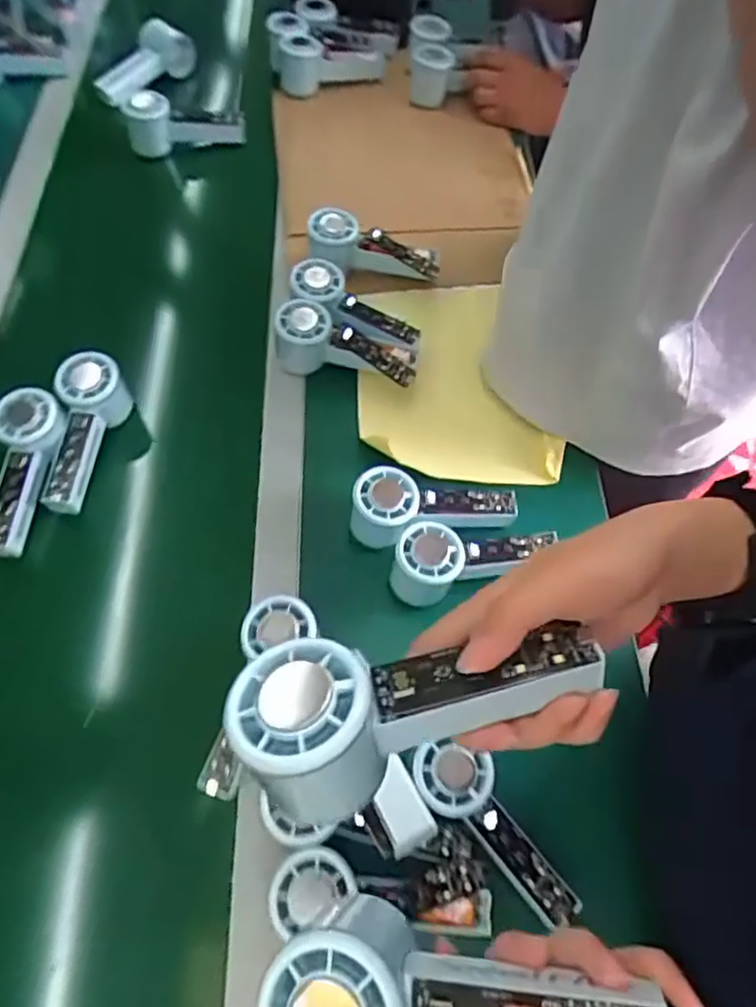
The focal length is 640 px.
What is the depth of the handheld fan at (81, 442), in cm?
62.4
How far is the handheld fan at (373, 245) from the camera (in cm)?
74.2
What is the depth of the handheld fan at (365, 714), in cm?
27.8
